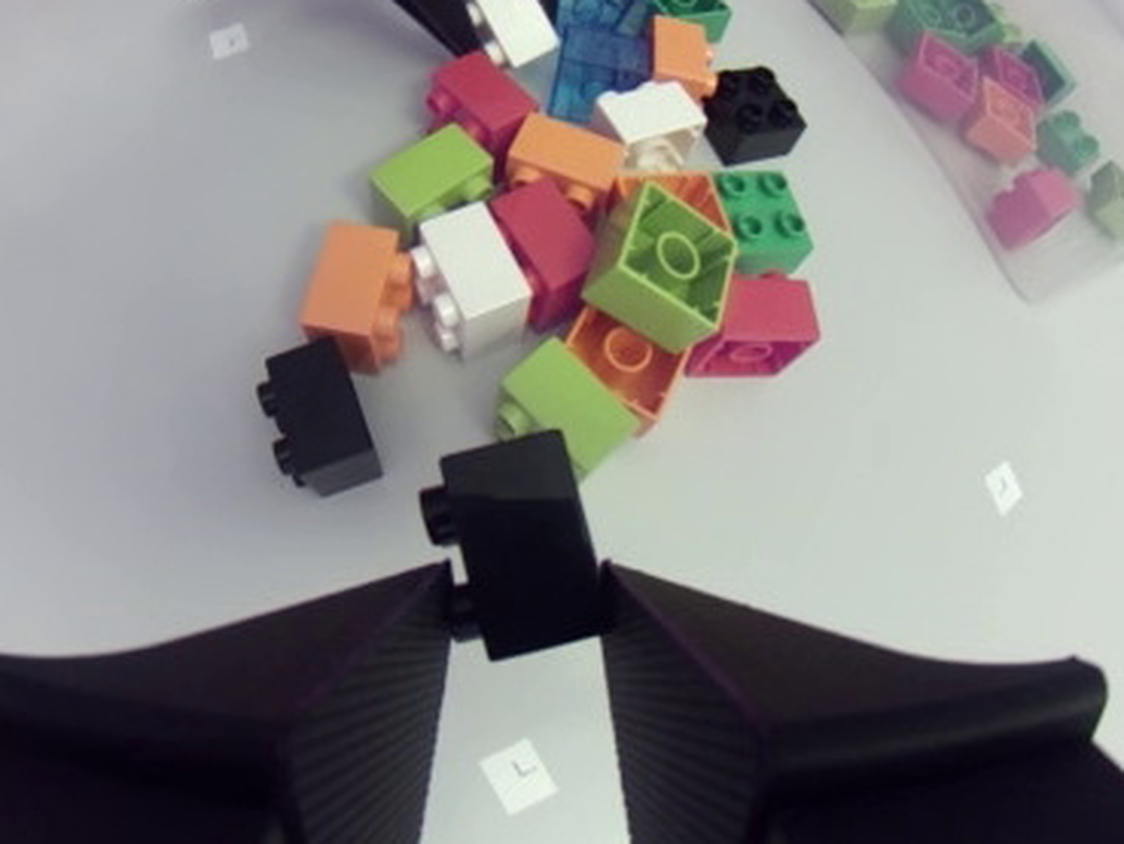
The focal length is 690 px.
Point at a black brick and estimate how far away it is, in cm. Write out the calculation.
Location: (513, 522)
Edges: (485, 446), (539, 646)
Apparent size = √((539 − 485)² + (646 − 446)²) = 207 px
Physical size ≈ 3.0 cm
Depth = focal length × physical size ÷ apparent size = 690 × 3.0 ÷ 207 = 10.0 cm
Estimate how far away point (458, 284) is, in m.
0.176
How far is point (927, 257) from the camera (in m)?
0.241
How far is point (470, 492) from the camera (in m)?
0.097
